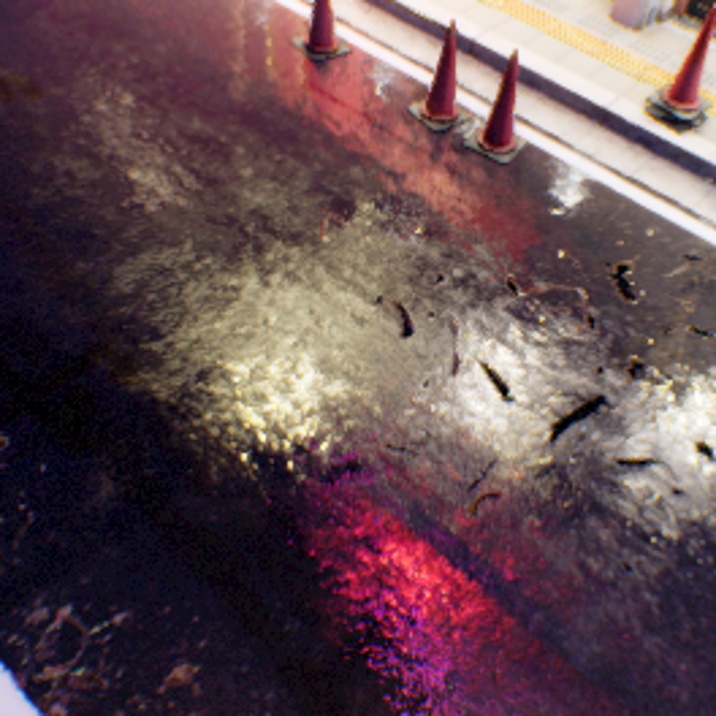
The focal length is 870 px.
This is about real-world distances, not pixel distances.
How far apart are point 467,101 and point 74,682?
17.0 ft

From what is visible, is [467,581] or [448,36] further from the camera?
[448,36]

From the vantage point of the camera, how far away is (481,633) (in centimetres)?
423

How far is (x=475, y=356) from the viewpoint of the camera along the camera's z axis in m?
5.32

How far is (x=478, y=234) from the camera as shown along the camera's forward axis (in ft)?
19.8

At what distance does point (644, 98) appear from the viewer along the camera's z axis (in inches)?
273

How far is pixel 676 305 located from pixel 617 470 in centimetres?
148

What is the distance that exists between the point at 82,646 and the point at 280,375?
1754mm

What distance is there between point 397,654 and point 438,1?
5947 mm

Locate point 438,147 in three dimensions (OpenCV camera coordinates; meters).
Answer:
(0.64, -1.67, 6.66)

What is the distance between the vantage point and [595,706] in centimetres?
404

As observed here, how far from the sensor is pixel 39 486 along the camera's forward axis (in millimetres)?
4596

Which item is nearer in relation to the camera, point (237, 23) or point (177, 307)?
point (177, 307)

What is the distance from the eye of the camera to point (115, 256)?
5.68 meters

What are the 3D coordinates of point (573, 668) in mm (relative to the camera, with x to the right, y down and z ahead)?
(1020, 1425, 4143)

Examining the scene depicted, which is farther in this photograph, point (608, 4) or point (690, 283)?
point (608, 4)

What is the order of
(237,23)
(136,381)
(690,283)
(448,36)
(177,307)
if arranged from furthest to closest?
1. (237,23)
2. (448,36)
3. (690,283)
4. (177,307)
5. (136,381)

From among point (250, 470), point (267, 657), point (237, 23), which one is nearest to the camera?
point (267, 657)

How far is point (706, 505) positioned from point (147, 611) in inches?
116

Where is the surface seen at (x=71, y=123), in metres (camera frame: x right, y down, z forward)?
(-2.13, -1.79, 6.54)

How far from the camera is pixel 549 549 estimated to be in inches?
178

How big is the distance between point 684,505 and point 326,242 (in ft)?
9.20

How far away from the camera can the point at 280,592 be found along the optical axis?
4.31 meters
